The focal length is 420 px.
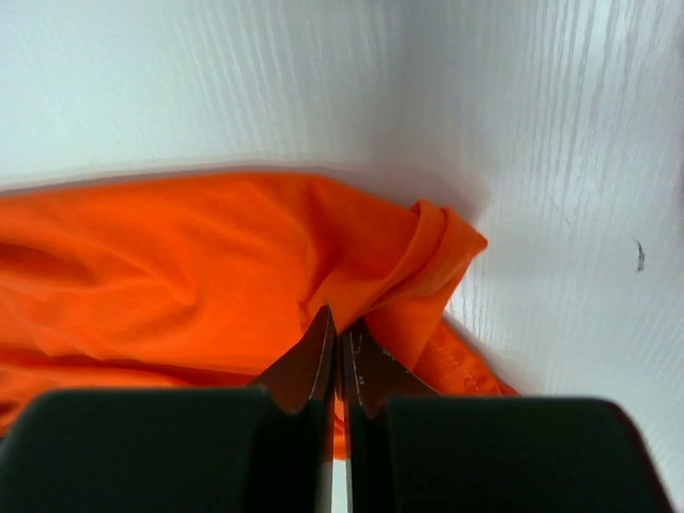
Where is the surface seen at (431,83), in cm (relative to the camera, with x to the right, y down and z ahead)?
(2.5, -5.2, 12.0)

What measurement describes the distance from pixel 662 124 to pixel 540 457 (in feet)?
0.396

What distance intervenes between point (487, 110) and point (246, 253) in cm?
11.4

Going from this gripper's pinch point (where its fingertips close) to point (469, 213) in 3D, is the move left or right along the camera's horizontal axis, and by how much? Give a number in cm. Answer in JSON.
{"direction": "right", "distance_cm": 4.5}

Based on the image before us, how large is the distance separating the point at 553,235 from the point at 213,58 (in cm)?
12.7

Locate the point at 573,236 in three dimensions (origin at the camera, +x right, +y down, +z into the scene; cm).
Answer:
(7.8, -0.9, 14.1)

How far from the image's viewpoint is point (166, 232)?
18.6 cm

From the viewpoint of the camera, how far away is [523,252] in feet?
0.493

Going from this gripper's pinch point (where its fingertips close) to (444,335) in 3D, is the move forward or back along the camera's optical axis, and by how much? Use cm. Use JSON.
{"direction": "forward", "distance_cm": 3.5}

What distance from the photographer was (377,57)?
11.9 centimetres

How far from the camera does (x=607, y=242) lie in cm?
13.9

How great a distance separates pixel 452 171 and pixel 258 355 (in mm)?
154

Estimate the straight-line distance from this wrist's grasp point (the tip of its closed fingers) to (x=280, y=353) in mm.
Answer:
93

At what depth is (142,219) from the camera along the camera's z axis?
0.184 metres

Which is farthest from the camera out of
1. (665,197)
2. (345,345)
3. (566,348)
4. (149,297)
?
(149,297)

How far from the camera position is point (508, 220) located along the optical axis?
143mm

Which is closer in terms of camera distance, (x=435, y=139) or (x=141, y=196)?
(x=435, y=139)

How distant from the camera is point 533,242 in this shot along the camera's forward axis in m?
0.146

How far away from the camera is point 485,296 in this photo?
16.9 cm

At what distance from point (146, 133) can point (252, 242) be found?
5.8 cm

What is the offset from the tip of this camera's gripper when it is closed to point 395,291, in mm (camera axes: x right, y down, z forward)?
(20, -7, 0)

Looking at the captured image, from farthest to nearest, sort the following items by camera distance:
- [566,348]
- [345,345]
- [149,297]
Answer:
[149,297] > [566,348] > [345,345]

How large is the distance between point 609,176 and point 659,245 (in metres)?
0.032

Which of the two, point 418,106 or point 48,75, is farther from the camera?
point 48,75

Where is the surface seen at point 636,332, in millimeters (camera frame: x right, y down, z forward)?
(115, 28, 161)

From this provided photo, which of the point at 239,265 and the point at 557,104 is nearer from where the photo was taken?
the point at 557,104

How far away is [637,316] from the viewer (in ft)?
0.511
